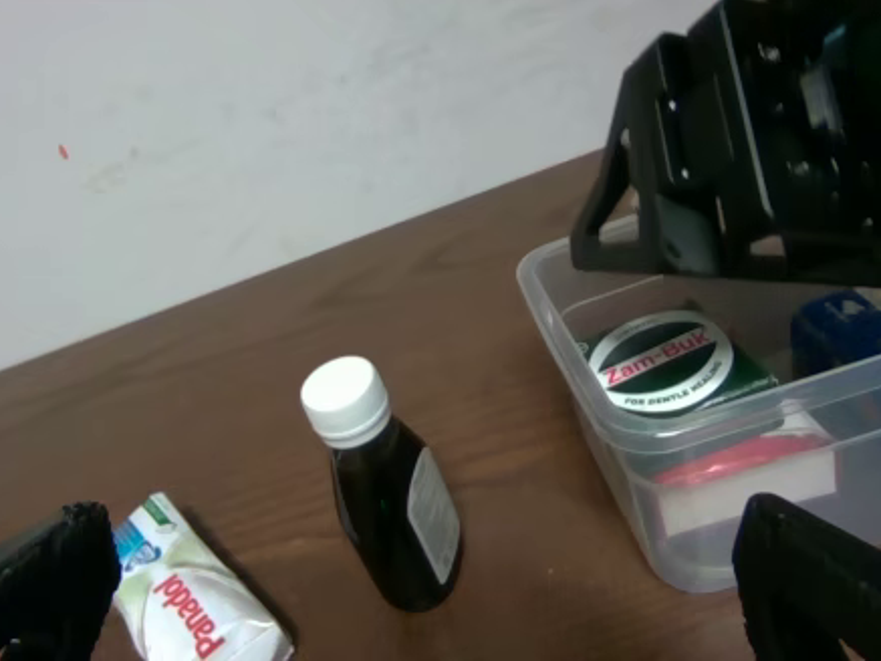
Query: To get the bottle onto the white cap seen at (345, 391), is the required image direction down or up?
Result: up
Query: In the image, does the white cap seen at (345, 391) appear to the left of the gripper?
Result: yes
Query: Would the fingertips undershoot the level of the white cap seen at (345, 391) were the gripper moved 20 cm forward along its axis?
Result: no
